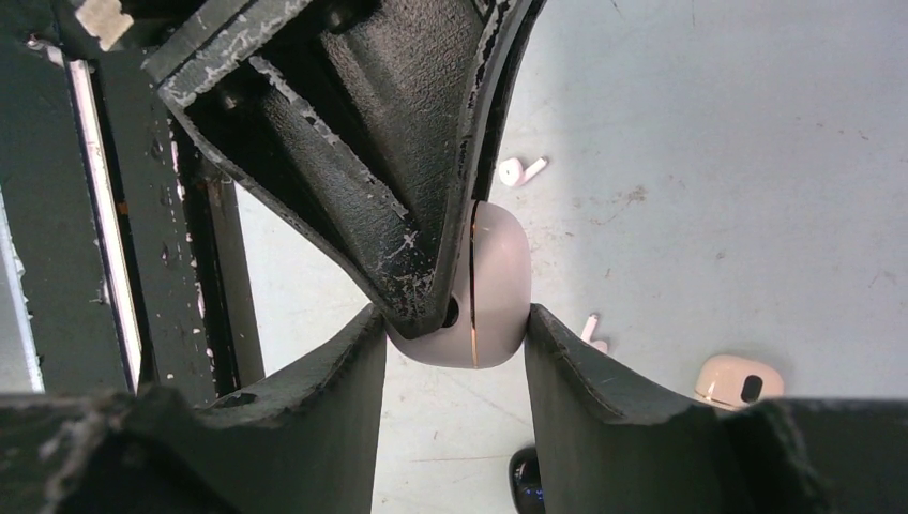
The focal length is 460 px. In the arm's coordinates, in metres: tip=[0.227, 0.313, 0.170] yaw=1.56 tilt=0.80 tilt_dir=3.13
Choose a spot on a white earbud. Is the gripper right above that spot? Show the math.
White earbud: at (515, 176)
Going straight down, the gripper lands at: (455, 313)
Gap right in the image ≈ 0.036 m
Gap up in the image ≈ 0.056 m
Image right, in the arm's axes = (cos(yaw), sin(yaw)) = (cos(1.56), sin(1.56)) = (0.011, 1.000)
Image up, in the arm's axes = (-sin(yaw), cos(yaw)) = (-1.000, 0.011)
Move = gap right × image right + gap up × image up = 0.036 × (0.011, 1.000) + 0.056 × (-1.000, 0.011) = (-0.056, 0.037) m
Target = tip + move = (0.227, 0.313) + (-0.056, 0.037) = (0.171, 0.350) m
Length of the move = √((-0.056)² + 0.037²) = 0.067 m
Lined up (within 0.02 m)? 0.067 ≥ 0.02, so no
